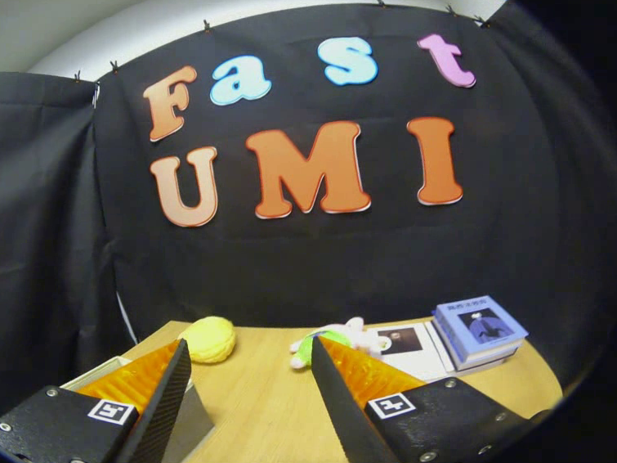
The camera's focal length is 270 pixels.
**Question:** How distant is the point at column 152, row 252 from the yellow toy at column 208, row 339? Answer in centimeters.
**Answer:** 59.5 centimeters

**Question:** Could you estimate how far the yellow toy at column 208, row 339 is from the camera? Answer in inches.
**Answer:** 23.1 inches

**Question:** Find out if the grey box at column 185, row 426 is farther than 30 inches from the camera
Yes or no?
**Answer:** no

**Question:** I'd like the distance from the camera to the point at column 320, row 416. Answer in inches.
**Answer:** 15.2 inches

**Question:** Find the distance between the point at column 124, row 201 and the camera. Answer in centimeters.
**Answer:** 95.2 centimeters

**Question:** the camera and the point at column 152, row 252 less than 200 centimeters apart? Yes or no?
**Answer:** yes

